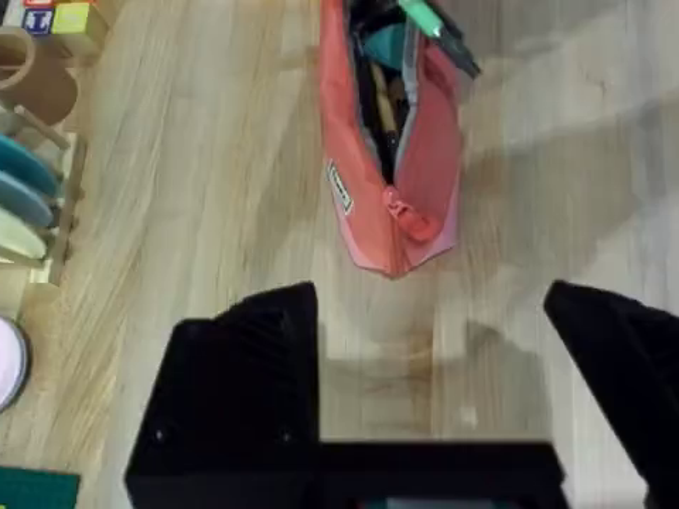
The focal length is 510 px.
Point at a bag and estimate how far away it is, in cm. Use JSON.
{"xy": [393, 183], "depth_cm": 30.2}
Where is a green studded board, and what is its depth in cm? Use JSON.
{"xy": [13, 488], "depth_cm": 36.7}
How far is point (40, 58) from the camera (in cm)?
40.4
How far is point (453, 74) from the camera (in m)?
0.34
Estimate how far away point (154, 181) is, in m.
0.42
